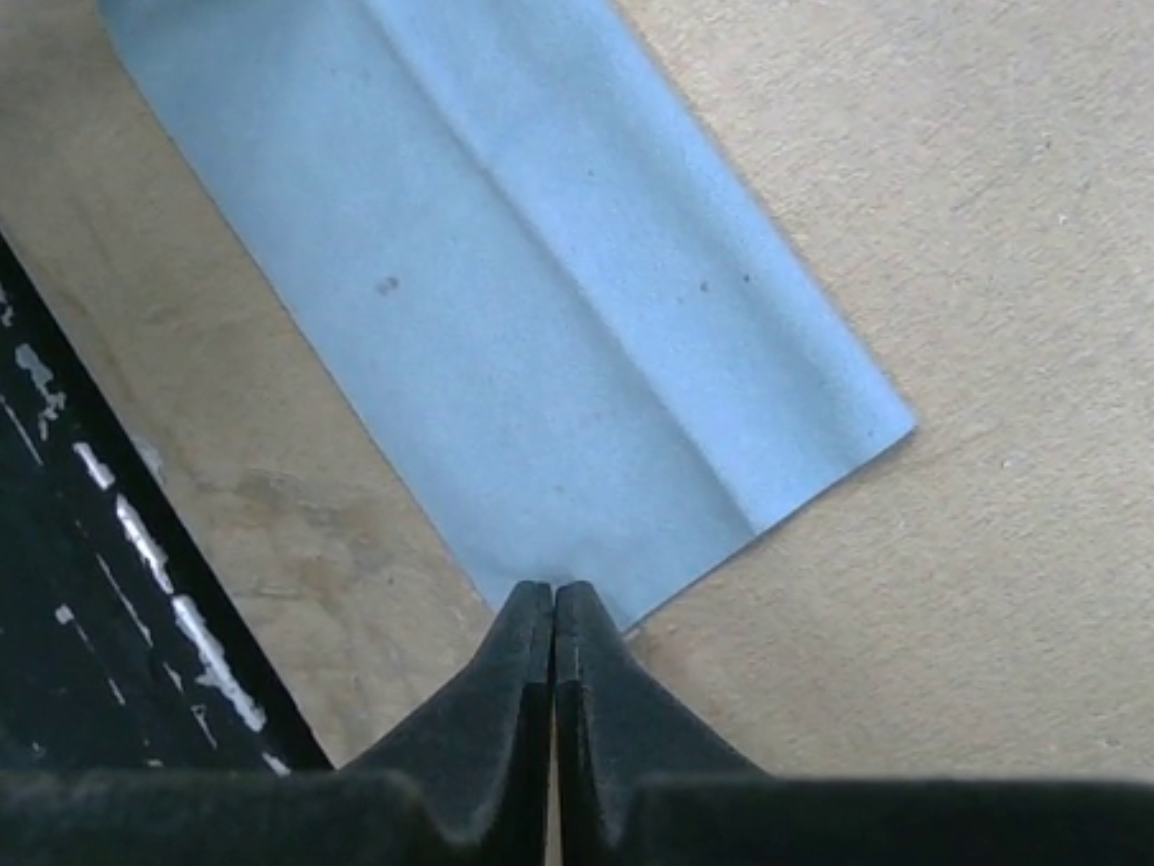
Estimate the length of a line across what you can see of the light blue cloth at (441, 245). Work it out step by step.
Real size ~ 6.7 cm
Edges: (310, 337), (668, 89)
Size in pixels = sqrt((668 - 310)**2 + (337 - 89)**2) = 436 px
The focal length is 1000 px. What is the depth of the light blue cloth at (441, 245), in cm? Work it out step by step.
Depth = focal length * real size / size in pixels = 1000 * 6.7 / 436 = 15.4 cm
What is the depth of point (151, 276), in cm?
16.7
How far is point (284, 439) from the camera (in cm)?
16.3
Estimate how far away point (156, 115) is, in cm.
16.4
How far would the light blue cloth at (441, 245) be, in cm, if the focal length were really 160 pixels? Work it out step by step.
Depth = focal length * real size / size in pixels = 160 * 6.7 / 436 = 2.5 cm
